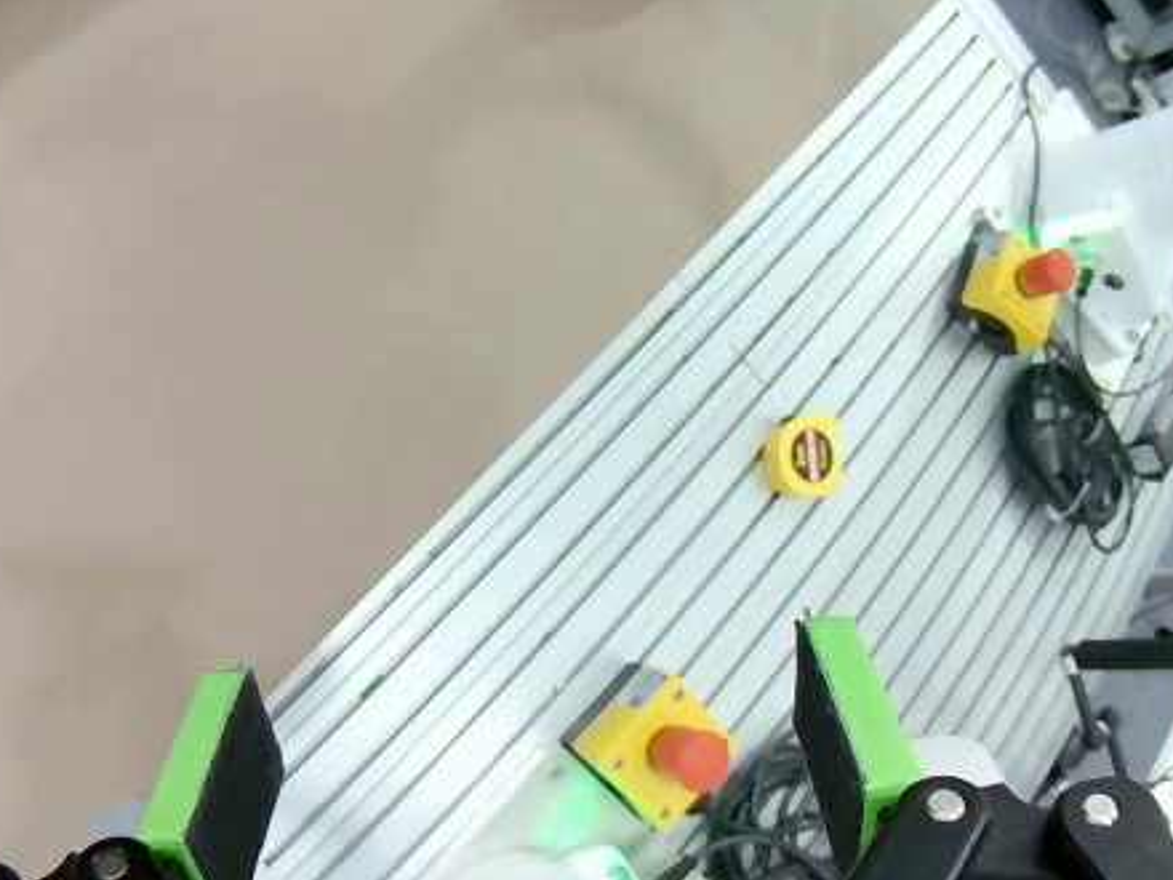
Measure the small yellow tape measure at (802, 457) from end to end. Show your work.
Real span ≈ 5.7 cm
Opposite edges: (802, 417), (802, 497)
Span in pixels = 497 - 417 = 80 px
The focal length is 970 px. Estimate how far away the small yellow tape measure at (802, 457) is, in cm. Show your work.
Depth = focal length · real span / span in pixels = 970 · 5.7 / 80 = 69.1 cm
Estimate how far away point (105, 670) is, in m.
0.38
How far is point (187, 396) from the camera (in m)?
0.41
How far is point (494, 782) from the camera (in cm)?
57.7
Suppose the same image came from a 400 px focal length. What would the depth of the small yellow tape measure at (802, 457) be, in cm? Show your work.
Depth = focal length · real span / span in pixels = 400 · 5.7 / 80 = 28.5 cm
